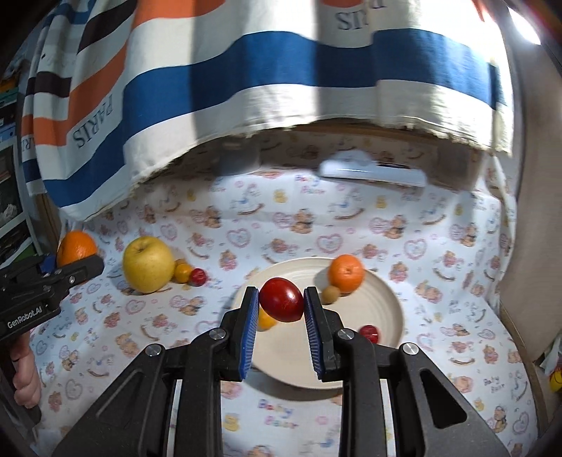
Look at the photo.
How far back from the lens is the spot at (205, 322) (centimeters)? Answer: The spot at (205, 322) sits about 24 centimeters away.
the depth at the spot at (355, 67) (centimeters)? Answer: About 21 centimeters from the camera.
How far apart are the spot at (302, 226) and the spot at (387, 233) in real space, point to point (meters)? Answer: ~0.12 meters
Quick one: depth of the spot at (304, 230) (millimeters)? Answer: Looks like 294 millimeters.
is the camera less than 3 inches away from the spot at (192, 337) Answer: no
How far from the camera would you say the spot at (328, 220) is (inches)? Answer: It's 11 inches away.
